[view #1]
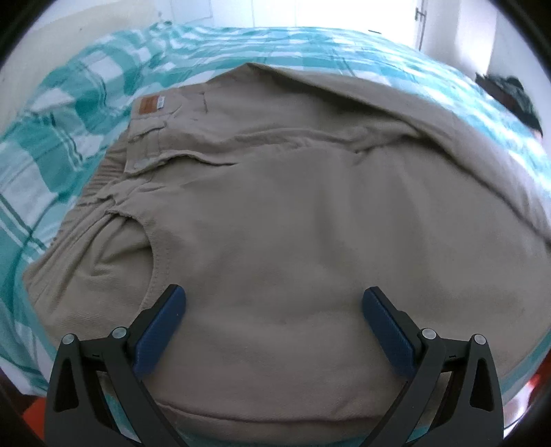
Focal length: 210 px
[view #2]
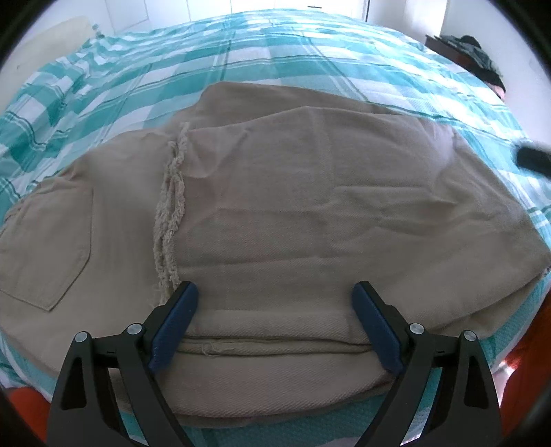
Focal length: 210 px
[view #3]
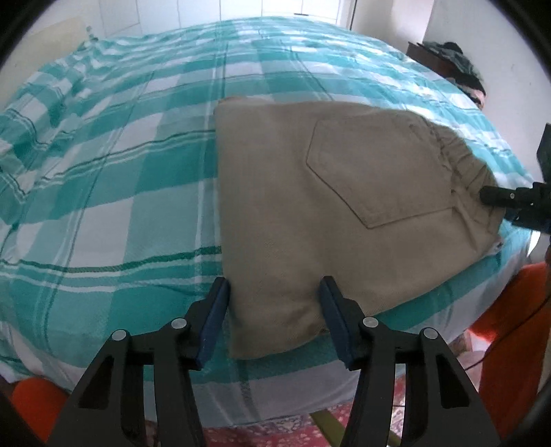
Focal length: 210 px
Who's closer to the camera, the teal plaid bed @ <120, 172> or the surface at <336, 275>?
Pretty sure it's the surface at <336, 275>.
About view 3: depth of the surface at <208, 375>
Roughly 4.0 inches.
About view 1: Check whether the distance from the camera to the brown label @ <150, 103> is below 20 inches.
Yes.
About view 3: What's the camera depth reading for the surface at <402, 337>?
Close to 2.5 inches.
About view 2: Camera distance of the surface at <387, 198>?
Maybe 4.7 inches.
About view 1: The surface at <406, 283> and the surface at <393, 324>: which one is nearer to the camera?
The surface at <393, 324> is closest.
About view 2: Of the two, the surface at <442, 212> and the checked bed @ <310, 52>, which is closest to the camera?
The surface at <442, 212>, it seems.
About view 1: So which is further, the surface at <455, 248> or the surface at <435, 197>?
The more distant is the surface at <435, 197>.
